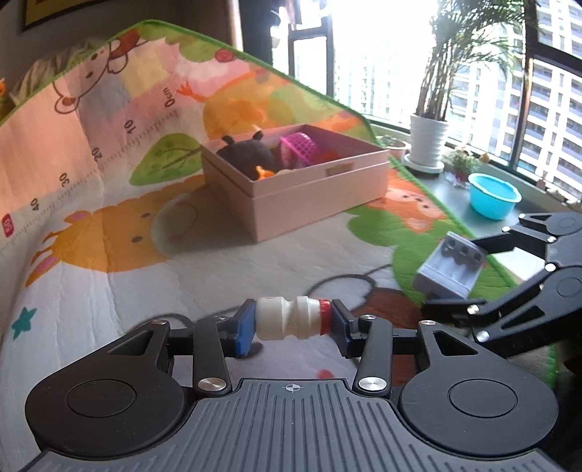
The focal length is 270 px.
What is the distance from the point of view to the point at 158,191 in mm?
396

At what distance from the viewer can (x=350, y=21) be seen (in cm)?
203.8

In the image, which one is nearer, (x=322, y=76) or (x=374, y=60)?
(x=374, y=60)

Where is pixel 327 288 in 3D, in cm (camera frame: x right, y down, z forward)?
(3.1, 4.1, 22.3)

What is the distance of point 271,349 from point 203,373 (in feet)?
0.389

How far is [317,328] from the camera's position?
12.4cm

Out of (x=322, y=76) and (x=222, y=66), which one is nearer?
(x=222, y=66)

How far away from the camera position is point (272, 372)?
0.161 meters

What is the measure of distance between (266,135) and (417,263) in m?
0.293

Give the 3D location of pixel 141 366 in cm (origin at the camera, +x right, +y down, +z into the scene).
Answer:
(-4.2, 3.6, 6.2)

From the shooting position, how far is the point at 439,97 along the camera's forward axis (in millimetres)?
1433

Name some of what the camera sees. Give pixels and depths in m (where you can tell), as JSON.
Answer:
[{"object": "dark plush toy", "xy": [251, 154], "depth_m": 0.345}, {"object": "red cap", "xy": [325, 317], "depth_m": 0.125}, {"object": "pink mesh ball", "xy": [298, 147]}, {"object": "charger", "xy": [449, 263], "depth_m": 0.196}, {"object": "blue basin", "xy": [493, 196], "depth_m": 1.169}, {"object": "cartoon play mat", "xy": [109, 276], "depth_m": 0.233}]

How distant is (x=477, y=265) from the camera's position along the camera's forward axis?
191 millimetres

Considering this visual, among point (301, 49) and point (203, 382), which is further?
point (301, 49)

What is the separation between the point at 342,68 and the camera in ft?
8.029

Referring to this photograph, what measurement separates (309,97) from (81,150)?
0.520 metres

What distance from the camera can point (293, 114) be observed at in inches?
20.78

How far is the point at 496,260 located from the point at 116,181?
24.47 inches
